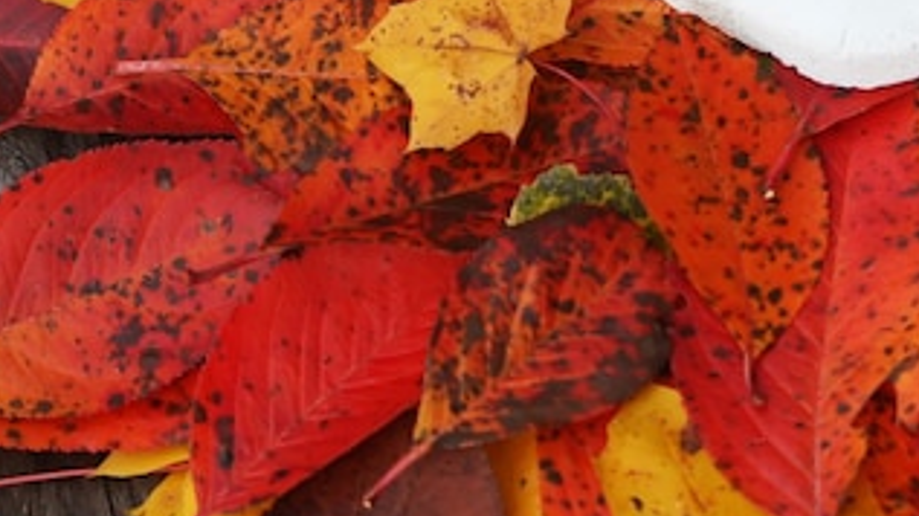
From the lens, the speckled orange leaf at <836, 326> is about 51.5 cm away.
